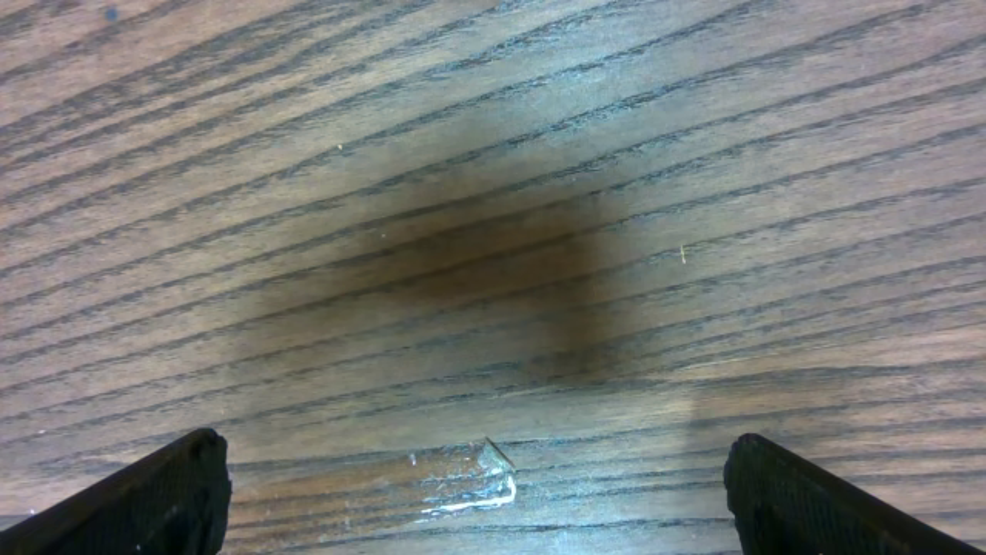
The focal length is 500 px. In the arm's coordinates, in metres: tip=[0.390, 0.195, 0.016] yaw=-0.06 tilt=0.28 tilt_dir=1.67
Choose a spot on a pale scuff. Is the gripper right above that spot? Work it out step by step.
Pale scuff: pixel (464, 481)
Going straight down, the gripper lands at: (492, 408)
Offset right in the picture ≈ -0.007 m
Offset up in the picture ≈ -0.019 m
Picture right, in the arm's axes = (cos(yaw), sin(yaw)) = (cos(-0.06), sin(-0.06)) = (0.998, -0.060)
Picture up, in the arm's axes = (-sin(yaw), cos(yaw)) = (0.060, 0.998)
Move = offset right × picture right + offset up × picture up = -0.007 × (0.998, -0.060) + (-0.019) × (0.060, 0.998) = (-0.008, -0.019) m
New position = tip + move = (0.390, 0.195) + (-0.008, -0.019) = (0.382, 0.176) m
Distance to move = √((-0.008)² + (-0.019)²) = 0.021 m
Lined up (within 0.02 m)? 0.021 ≥ 0.02, so no
